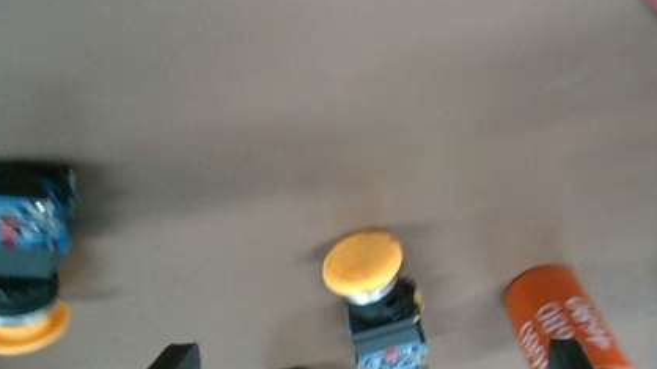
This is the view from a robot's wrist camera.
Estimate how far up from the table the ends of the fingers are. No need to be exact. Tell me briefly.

The tips are 0.13 m up.

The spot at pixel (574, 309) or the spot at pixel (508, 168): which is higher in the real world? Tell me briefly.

It's the spot at pixel (574, 309).

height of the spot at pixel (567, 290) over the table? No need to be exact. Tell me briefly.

Its height is 0.02 m.

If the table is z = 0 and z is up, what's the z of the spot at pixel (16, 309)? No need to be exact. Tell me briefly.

It's 0.03 m up.

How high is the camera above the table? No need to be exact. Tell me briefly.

The camera is at 0.25 m.

